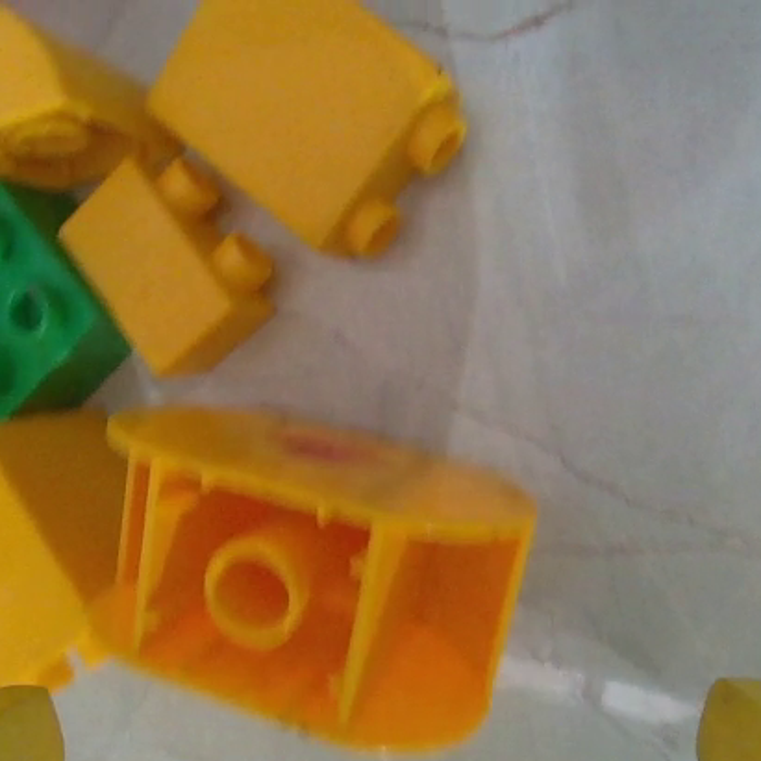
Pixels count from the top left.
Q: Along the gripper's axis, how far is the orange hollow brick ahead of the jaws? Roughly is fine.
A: Approx. 1 cm
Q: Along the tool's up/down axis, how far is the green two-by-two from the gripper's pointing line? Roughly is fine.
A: 4 cm up
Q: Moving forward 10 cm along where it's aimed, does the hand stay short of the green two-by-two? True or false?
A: False
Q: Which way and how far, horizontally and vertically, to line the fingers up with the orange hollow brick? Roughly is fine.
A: 1 cm to the left, 1 cm up
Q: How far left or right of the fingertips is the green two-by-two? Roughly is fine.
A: 6 cm to the left
